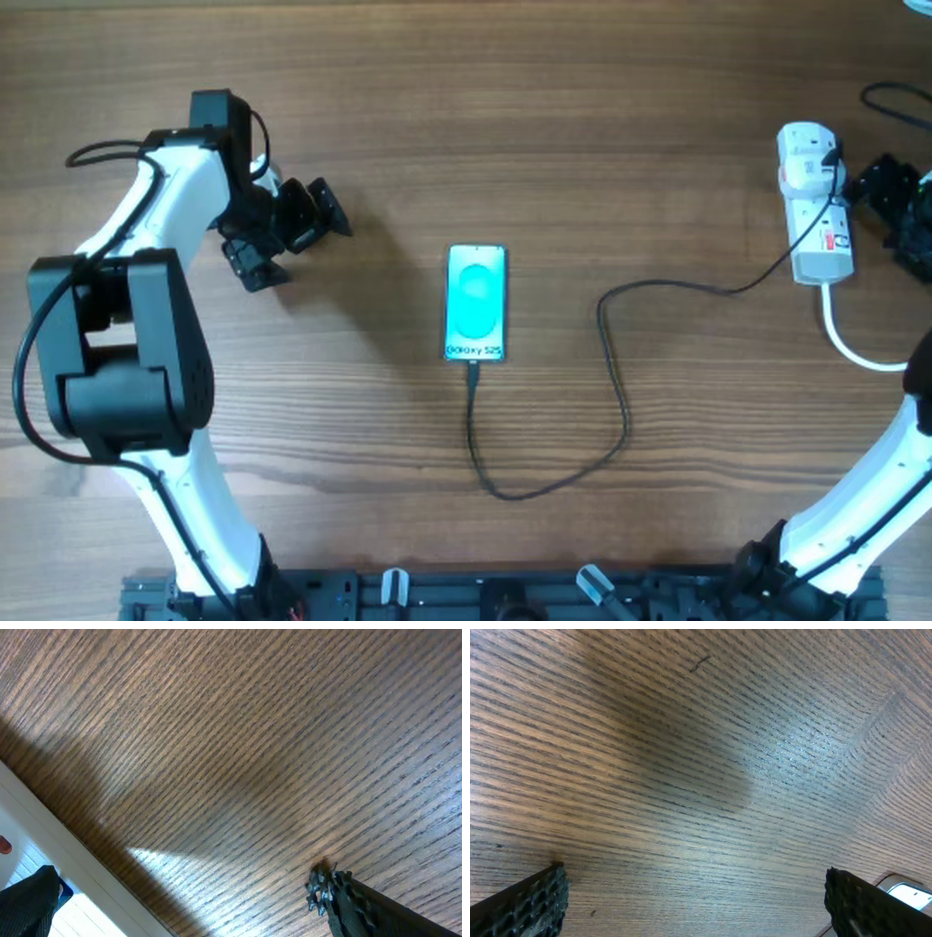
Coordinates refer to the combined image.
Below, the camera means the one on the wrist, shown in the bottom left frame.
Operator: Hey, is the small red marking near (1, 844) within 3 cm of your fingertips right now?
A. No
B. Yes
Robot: A
